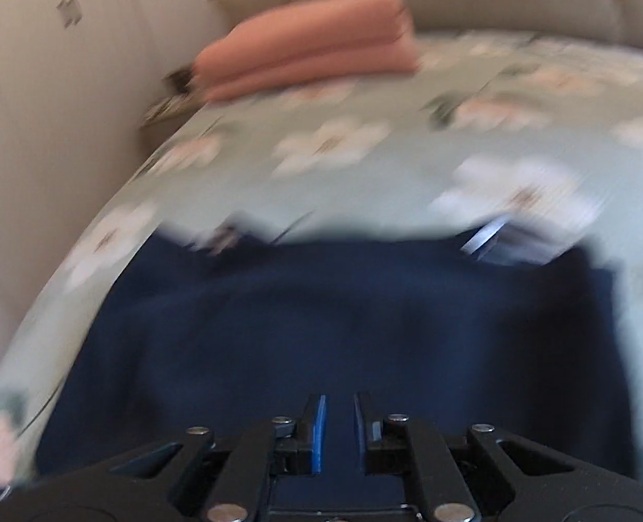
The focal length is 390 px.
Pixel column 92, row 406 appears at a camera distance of 30.4 centimetres.
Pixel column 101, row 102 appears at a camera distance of 139.9 centimetres.
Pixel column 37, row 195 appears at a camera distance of 112.6 centimetres.
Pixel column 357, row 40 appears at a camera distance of 87.1 centimetres.
